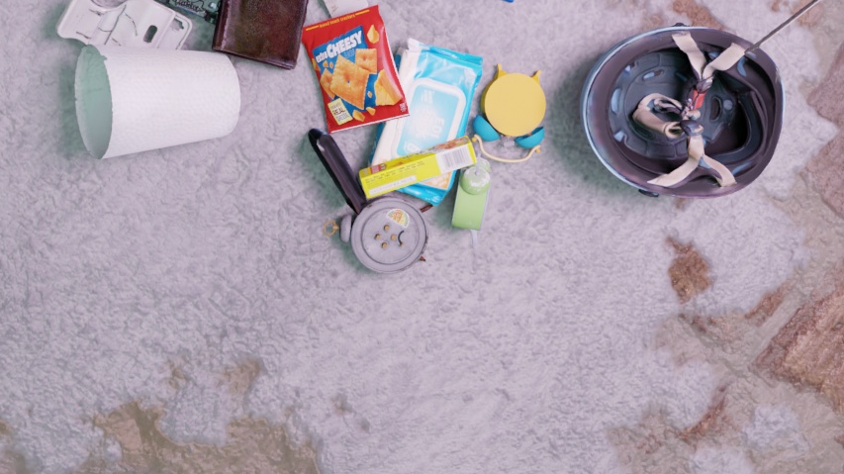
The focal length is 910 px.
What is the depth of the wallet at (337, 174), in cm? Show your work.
Opposite edges: (313, 128), (363, 208)
True size ≈ 12.2 cm
Size in pixels = √((363 − 313)² + (208 − 128)²) = 94 px
Distance = focal length × true size ÷ size in pixels = 910 × 12.2 ÷ 94 = 118.1 cm
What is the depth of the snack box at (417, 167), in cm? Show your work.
Opposite edges: (361, 186), (474, 149)
True size ≈ 15.1 cm
Size in pixels = √((474 − 361)² + (186 − 149)²) = 119 px
Distance = focal length × true size ÷ size in pixels = 910 × 15.1 ÷ 119 = 115.5 cm
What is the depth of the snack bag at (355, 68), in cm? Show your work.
Opposite edges: (338, 16), (368, 125)
True size ≈ 14.4 cm
Size in pixels = √((368 − 338)² + (125 − 16)²) = 113 px
Distance = focal length × true size ÷ size in pixels = 910 × 14.4 ÷ 113 = 116.0 cm
